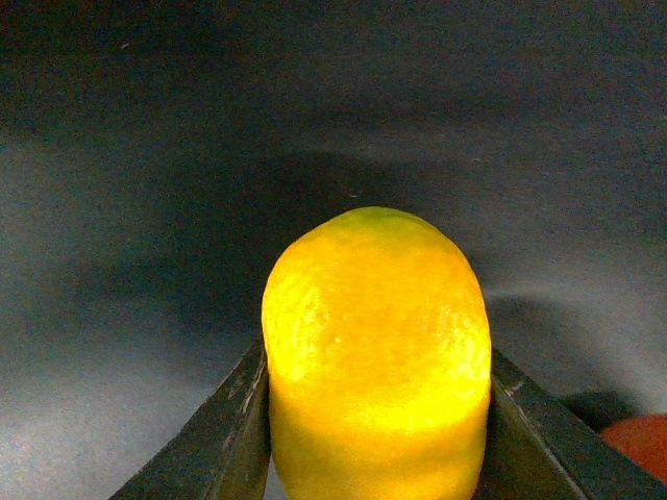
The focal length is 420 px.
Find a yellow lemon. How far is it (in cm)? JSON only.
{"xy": [375, 353], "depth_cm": 7.4}
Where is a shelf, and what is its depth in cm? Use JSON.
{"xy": [313, 126], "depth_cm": 13.7}
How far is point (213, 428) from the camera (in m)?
0.07
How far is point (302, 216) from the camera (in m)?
0.14
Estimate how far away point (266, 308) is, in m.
0.09
